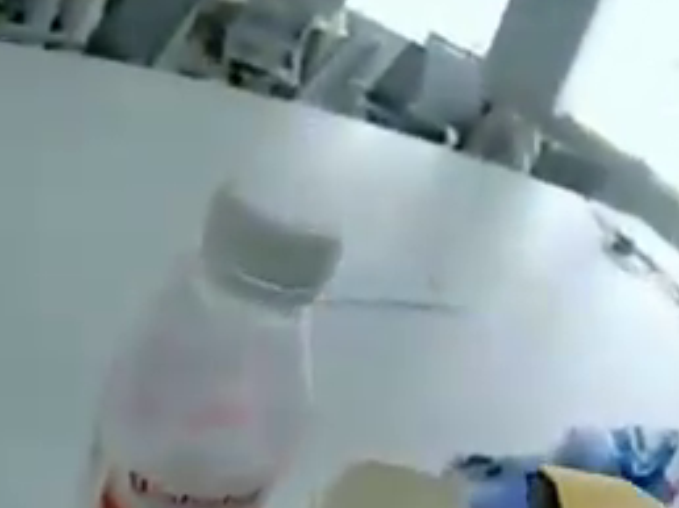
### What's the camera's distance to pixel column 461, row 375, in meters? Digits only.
0.446

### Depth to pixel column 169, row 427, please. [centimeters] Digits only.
12.4

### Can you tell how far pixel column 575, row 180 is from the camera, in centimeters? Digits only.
241.3

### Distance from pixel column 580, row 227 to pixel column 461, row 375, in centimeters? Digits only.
89.3

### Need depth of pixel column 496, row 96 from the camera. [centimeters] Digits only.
308.1

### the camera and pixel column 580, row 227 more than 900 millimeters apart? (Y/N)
Y

